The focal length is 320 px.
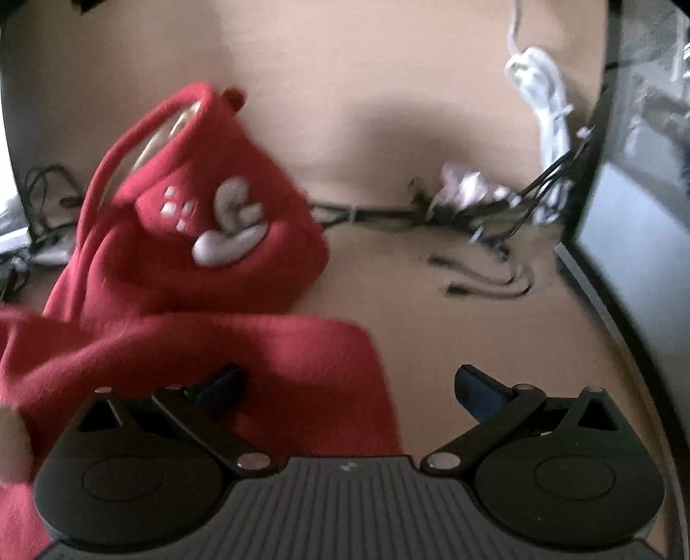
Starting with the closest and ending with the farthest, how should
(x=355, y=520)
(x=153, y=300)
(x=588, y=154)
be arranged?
(x=355, y=520)
(x=153, y=300)
(x=588, y=154)

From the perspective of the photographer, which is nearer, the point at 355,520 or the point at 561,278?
the point at 355,520

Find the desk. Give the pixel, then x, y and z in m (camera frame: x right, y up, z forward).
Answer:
[431, 328], at (0.057, -0.022, 0.229)

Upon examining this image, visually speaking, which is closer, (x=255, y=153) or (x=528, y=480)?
(x=528, y=480)

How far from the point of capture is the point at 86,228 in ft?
0.508

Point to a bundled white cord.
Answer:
(539, 95)

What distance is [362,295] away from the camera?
250 mm

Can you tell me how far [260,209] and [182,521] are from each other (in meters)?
0.176

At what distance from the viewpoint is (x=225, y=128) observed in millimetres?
152

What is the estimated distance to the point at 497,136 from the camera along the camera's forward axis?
269 mm

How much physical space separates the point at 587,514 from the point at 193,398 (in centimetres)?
10.0

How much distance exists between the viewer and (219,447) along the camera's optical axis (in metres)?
0.060

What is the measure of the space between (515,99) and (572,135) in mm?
71

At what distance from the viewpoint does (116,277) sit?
15.0 cm

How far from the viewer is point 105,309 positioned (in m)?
0.142

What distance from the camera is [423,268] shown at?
0.887 feet

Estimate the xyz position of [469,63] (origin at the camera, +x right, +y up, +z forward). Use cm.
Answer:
(10.6, 21.4, 22.4)

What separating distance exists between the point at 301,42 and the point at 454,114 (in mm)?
156

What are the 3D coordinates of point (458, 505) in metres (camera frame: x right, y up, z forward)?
(0.018, -0.035, 0.045)
